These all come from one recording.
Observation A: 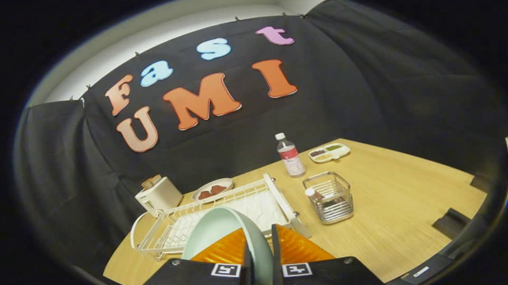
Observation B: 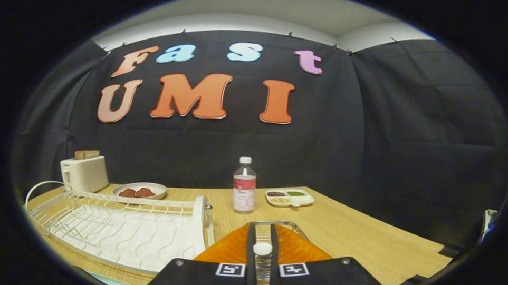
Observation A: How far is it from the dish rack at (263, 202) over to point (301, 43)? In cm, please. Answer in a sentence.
A string stretched from the dish rack at (263, 202) to point (301, 43) would measure 90.2 cm.
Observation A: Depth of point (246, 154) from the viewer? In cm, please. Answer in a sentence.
Relative to the camera, point (246, 154) sits at a depth of 84.7 cm.
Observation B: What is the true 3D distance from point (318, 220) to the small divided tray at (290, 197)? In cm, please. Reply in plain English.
Straight-line distance, point (318, 220) to the small divided tray at (290, 197): 16.4 cm.
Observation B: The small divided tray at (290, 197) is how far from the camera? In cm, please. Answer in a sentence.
Along the camera's viewing axis, the small divided tray at (290, 197) is 54.1 cm out.
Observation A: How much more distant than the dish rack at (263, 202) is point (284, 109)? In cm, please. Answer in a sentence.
Point (284, 109) is more remote from the camera than the dish rack at (263, 202) by 36.2 cm.
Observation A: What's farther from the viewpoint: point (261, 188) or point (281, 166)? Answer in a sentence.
Between point (281, 166) and point (261, 188), the one that lies farther from the camera is point (281, 166).
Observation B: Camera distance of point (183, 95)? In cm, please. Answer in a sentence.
Along the camera's viewing axis, point (183, 95) is 68.4 cm out.
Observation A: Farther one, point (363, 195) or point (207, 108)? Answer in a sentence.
Of point (363, 195) and point (207, 108), the one with the larger depth is point (207, 108).
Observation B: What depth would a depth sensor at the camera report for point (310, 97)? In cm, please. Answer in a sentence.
Point (310, 97) lies at roughly 80.7 cm from the camera.
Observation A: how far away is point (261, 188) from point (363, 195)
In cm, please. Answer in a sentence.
Point (261, 188) lies at a distance from point (363, 195) of about 33.5 cm.
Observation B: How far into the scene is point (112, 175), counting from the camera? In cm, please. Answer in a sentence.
Seen from the camera, point (112, 175) lies at a depth of 59.4 cm.
